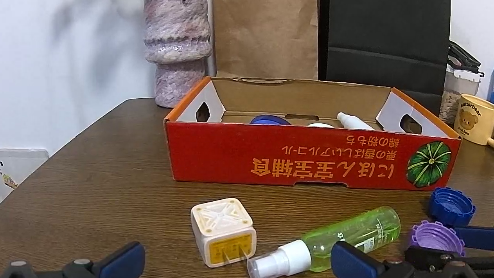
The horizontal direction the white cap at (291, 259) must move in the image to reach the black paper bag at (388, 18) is right.
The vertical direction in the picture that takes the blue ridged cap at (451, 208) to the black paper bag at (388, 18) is up.
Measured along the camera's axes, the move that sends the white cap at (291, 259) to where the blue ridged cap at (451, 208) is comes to 7.4 inches right, 0.8 inches up and 2.3 inches forward.
